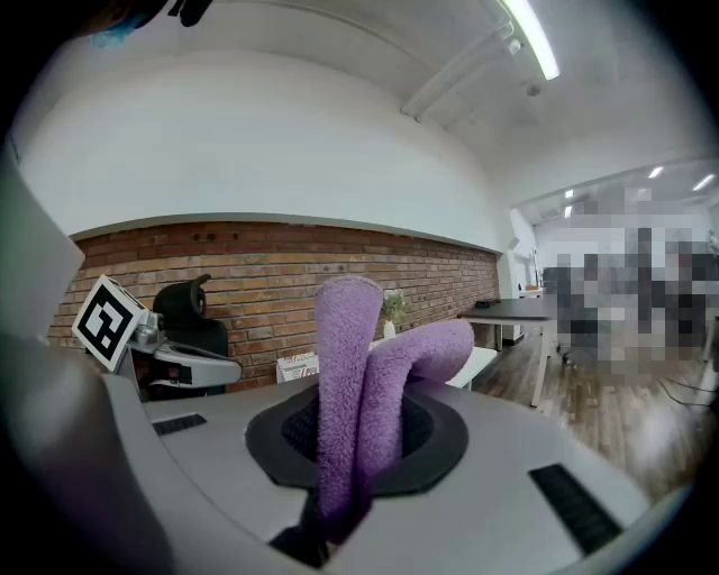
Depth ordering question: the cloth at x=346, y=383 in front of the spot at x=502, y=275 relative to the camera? Yes
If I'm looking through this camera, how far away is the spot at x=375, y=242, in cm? 107.7 centimeters
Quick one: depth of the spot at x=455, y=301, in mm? 1491 millimeters
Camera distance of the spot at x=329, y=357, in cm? 7.1 centimeters
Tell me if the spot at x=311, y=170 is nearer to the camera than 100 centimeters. Yes
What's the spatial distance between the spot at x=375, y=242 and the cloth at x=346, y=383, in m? 1.068 meters
